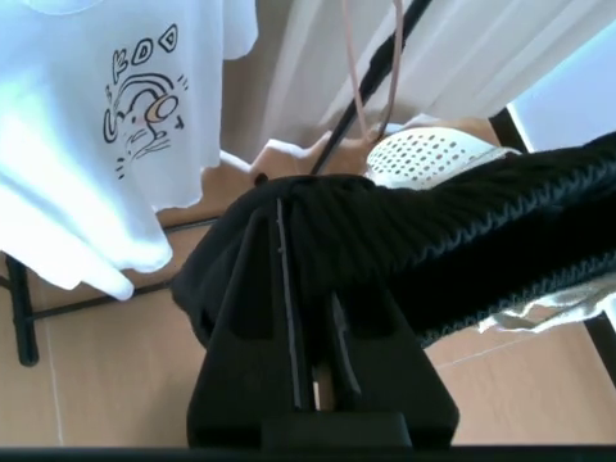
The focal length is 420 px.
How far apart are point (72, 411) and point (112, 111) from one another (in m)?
0.922

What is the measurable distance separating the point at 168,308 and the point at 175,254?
0.159 meters

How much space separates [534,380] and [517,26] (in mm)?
1046

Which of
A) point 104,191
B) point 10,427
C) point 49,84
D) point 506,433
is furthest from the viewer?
point 506,433

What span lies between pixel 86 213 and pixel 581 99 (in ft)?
4.834

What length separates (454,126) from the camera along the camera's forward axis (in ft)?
5.447

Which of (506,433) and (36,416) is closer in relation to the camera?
(36,416)

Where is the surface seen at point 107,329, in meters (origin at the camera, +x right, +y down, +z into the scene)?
(-0.554, 0.271, 1.110)

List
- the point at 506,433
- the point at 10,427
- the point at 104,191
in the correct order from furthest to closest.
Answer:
the point at 506,433 → the point at 10,427 → the point at 104,191

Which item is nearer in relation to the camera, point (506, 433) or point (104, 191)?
point (104, 191)

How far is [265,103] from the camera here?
1.064 metres

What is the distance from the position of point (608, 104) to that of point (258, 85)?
1.037 meters

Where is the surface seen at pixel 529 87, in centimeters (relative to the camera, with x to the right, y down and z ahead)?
(75.6, -49.3, 152.8)

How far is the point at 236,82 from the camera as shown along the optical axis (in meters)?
1.010

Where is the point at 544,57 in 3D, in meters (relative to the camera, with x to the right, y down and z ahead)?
(0.707, -0.524, 1.340)

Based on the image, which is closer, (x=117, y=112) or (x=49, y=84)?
(x=49, y=84)

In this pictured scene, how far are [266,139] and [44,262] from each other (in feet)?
3.159

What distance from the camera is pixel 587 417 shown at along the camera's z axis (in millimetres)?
1397

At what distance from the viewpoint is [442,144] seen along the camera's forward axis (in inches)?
50.03

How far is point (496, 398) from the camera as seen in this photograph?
1347 millimetres

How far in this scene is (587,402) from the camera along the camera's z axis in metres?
1.417

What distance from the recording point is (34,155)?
340 mm

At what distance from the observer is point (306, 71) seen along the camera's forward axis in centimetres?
107.4
